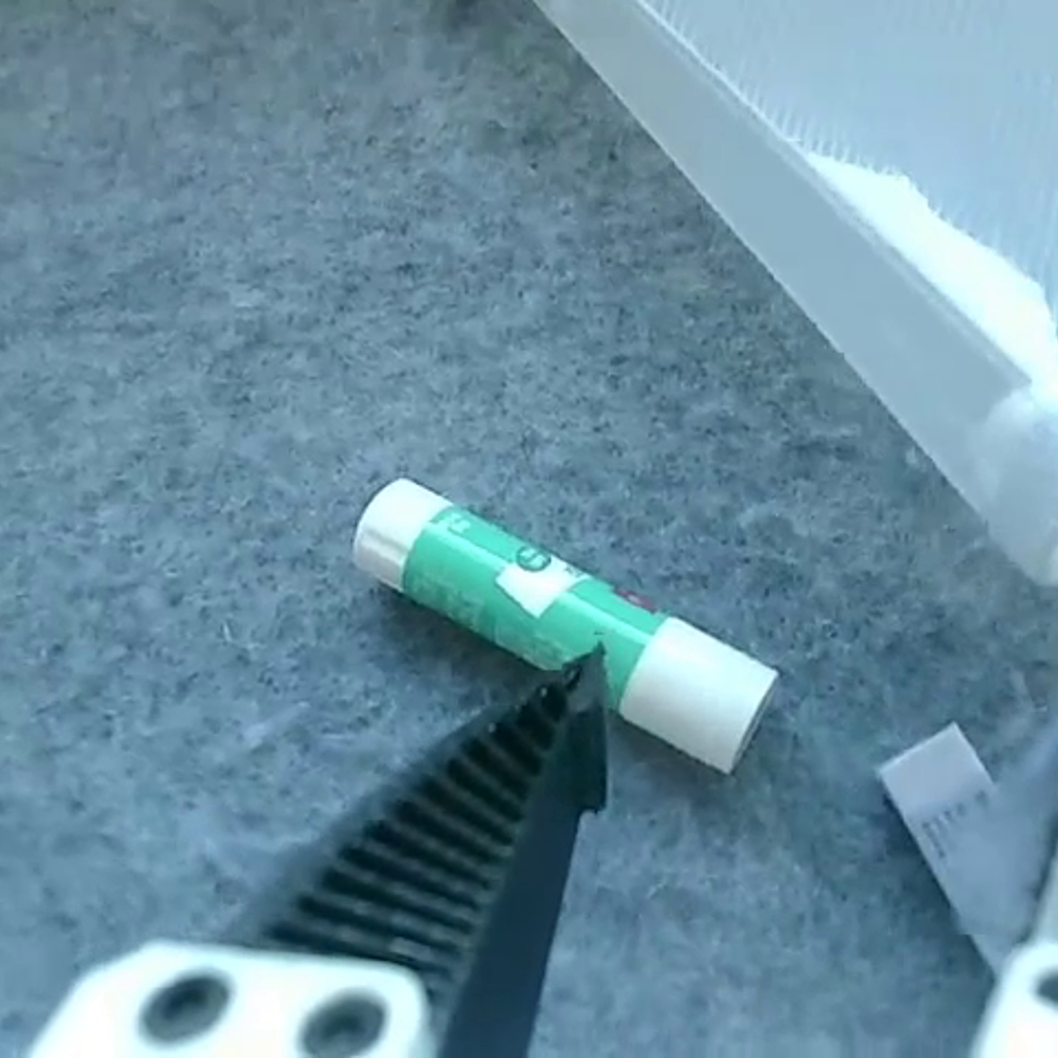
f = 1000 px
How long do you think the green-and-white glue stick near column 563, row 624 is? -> 3.3 inches
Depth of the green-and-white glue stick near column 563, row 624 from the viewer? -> 7.2 inches
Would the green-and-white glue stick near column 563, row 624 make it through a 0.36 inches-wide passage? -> No
